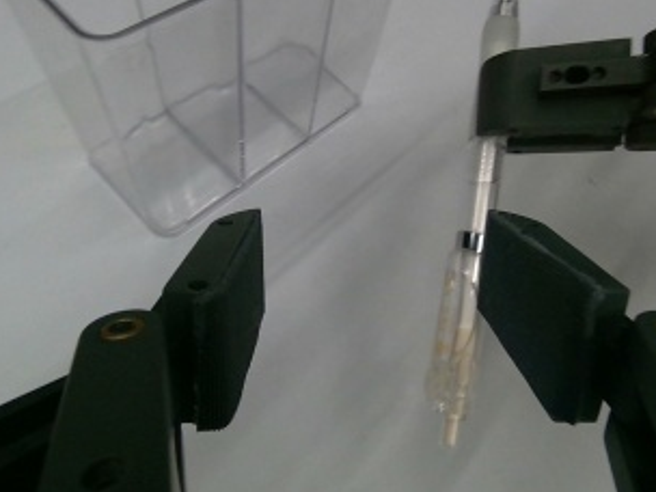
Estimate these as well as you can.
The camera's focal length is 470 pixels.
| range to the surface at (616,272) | 22.2 centimeters. |
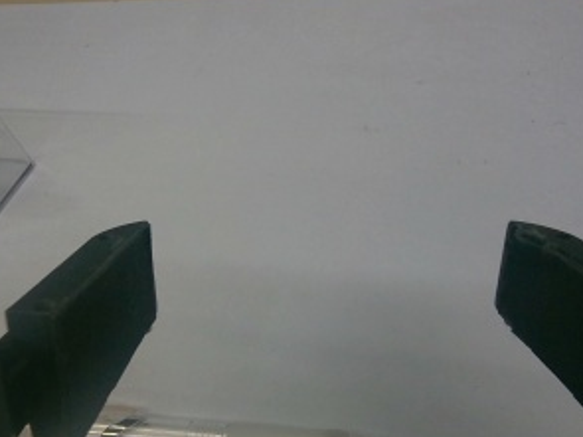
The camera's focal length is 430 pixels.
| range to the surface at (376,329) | 16.4 centimeters. |
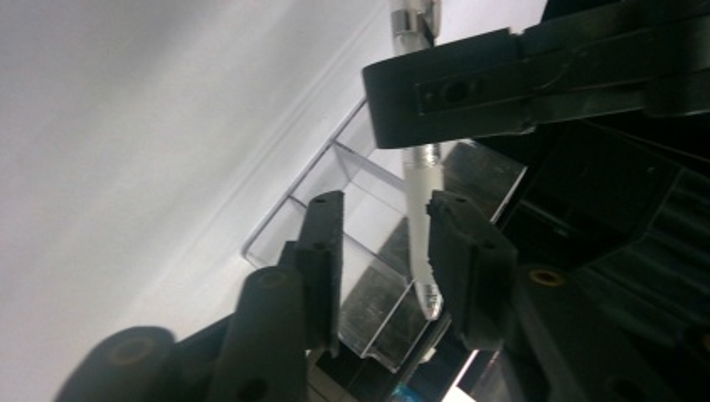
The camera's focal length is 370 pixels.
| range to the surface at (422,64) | 8.6 centimeters. |
